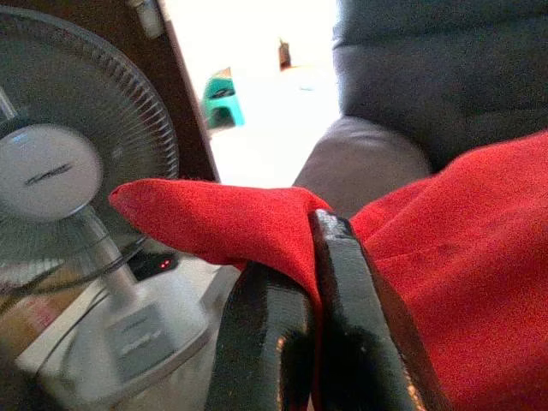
[request] How much farther than point (160, 235) is point (61, 385) from the camera? Tell me briefly.
[reply] 57.0 cm.
[request] In this picture, how far from the camera is point (53, 266)? Tell me briefly.
[reply] Close to 43.9 cm.
[request] What is the distance between point (286, 260) and point (479, 255), measured point to point? Answer in a sentence.
[reply] My estimate is 6.1 cm.
[request] Tell me the distance from the viewpoint to point (286, 260). Tell me briefly.
[reply] Roughly 6.2 cm from the viewpoint.
[request] Give an estimate of the distance between point (160, 235) and point (92, 307). Tell me briefly.
[reply] roughly 73.7 cm
[request] How far back from the lens is point (479, 255)? Tell me briefly.
[reply] About 9.2 cm.
